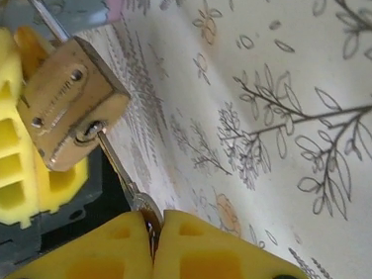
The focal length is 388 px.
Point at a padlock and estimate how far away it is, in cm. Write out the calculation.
Position in the image: (70, 104)
Edge pixels: (33, 141), (108, 66)
Span in pixels = √((108 - 33)² + (141 - 66)²) = 106 px
True span ≈ 3.1 cm
Distance = focal length · true span / span in pixels = 388 · 3.1 / 106 = 11.3 cm
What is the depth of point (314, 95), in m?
0.069
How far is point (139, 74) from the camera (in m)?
0.211
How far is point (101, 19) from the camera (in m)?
0.208
